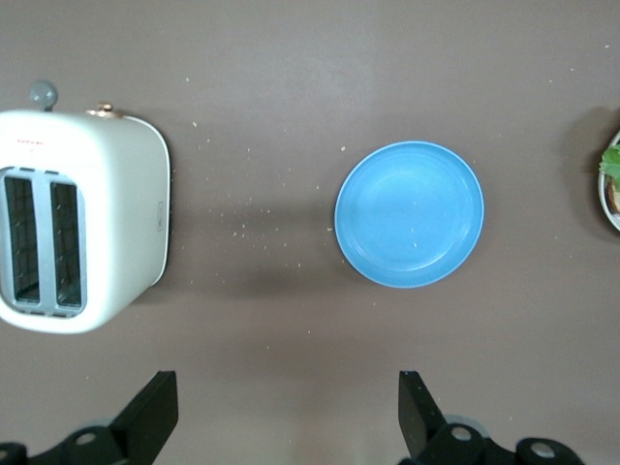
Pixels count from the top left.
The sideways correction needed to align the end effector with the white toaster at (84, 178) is 0.201 m to the left.
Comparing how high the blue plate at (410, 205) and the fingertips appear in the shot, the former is higher.
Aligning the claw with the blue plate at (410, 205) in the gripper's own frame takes 0.142 m to the right and 0.073 m up.
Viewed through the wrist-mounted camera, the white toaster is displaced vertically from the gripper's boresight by 0.100 m up.
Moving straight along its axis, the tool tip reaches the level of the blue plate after 0.356 m.
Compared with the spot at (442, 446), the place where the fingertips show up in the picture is higher.
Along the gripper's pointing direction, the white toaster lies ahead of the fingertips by 0.189 m.
